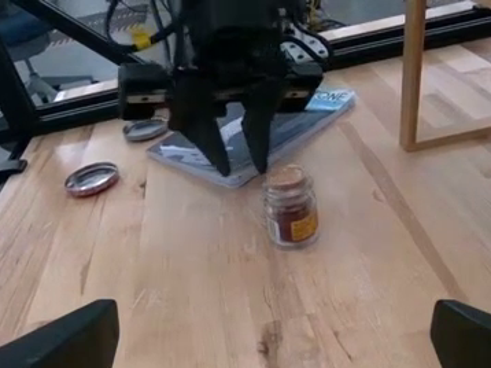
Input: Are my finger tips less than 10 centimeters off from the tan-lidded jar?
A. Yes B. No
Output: B.
